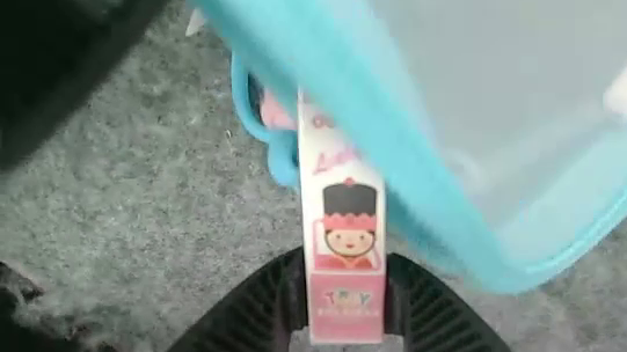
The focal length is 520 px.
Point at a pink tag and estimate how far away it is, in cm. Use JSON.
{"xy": [343, 199], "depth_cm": 10.0}
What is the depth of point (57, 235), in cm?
21.4
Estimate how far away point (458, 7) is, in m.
0.172
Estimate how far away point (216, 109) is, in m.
0.189
